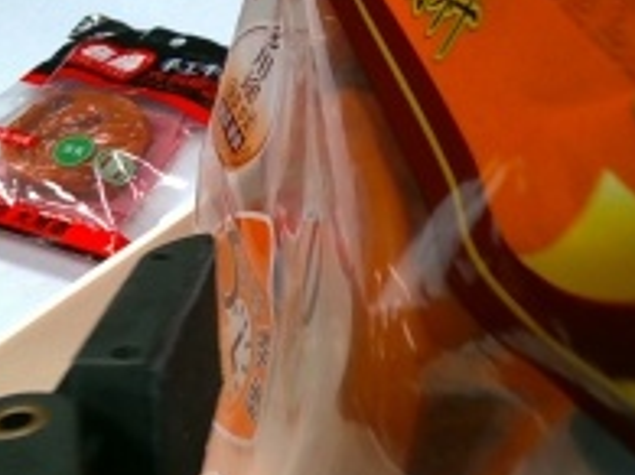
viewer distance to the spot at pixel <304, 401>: 11 centimetres.
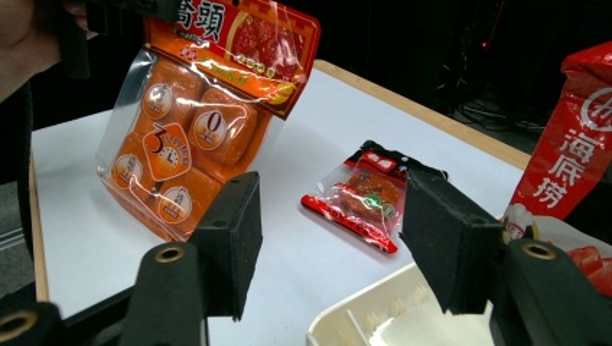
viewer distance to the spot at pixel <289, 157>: 42 centimetres.
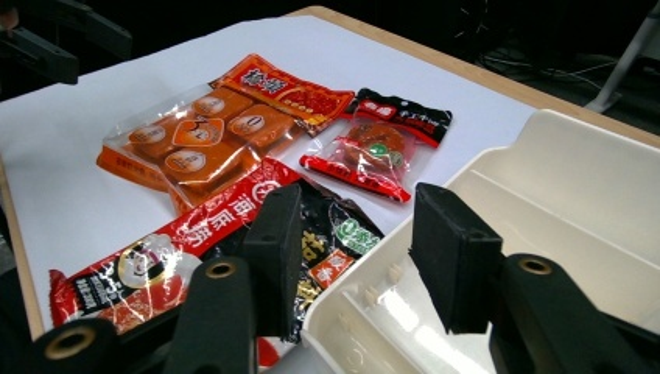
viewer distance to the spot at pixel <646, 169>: 21 centimetres.
